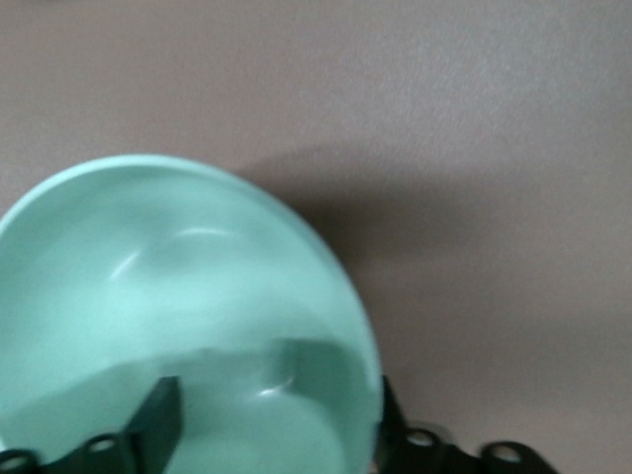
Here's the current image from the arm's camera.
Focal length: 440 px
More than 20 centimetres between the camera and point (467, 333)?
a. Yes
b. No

b

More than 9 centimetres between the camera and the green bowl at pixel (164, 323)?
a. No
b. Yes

b

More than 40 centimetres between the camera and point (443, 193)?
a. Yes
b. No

b

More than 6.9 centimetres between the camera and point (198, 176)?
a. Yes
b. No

a

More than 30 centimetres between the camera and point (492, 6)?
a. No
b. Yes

a

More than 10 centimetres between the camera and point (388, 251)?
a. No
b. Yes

b

